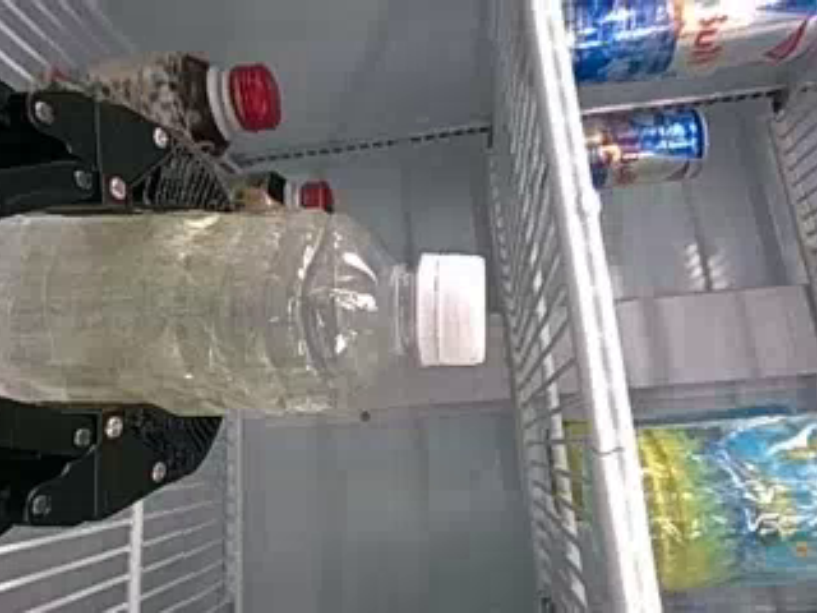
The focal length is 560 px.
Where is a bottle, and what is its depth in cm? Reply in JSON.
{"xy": [200, 312], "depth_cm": 13.8}
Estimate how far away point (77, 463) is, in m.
0.117
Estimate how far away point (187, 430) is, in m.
0.157
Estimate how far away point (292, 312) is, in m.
0.139
